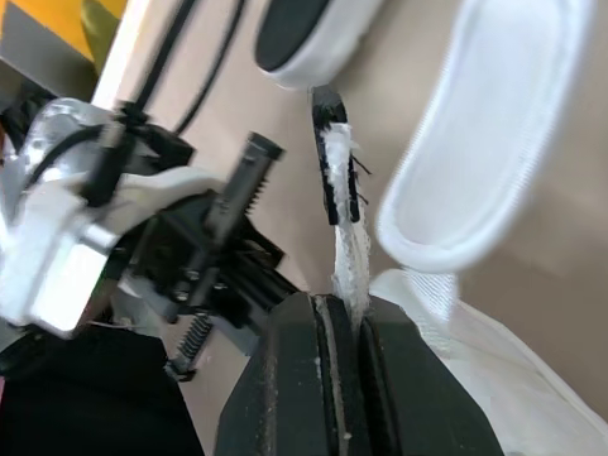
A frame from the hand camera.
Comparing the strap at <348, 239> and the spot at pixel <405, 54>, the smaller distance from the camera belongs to the strap at <348, 239>.
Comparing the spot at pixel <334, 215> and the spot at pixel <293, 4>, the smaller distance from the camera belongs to the spot at pixel <334, 215>.
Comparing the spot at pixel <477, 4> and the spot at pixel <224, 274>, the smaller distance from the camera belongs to the spot at pixel <477, 4>.
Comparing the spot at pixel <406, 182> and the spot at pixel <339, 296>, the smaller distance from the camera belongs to the spot at pixel <339, 296>.
